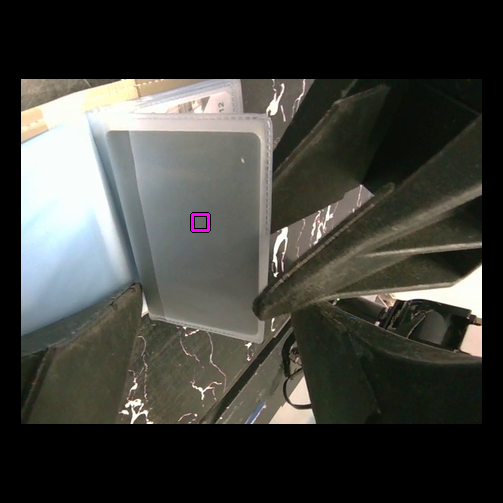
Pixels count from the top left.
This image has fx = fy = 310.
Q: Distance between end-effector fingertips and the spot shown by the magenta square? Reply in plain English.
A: Estimated at 0.051 m.
